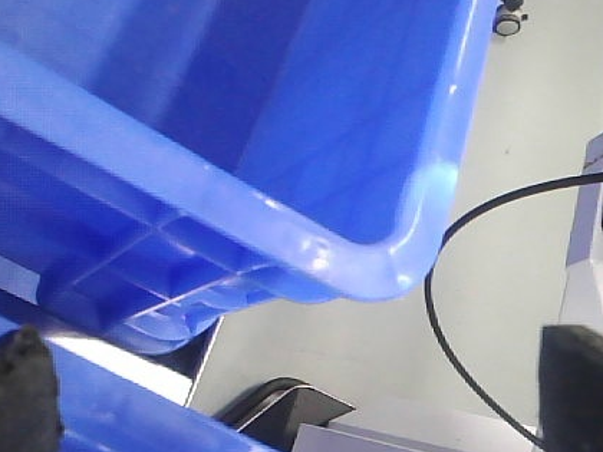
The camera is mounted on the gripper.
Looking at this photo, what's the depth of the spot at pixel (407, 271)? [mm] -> around 191 mm
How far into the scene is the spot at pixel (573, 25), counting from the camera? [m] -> around 1.742 m
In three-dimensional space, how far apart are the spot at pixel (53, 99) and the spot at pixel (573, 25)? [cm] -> around 180.8 cm
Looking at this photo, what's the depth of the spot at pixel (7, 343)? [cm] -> around 8.5 cm
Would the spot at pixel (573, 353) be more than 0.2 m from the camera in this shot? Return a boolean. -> false
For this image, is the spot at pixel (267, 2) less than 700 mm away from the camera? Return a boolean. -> true
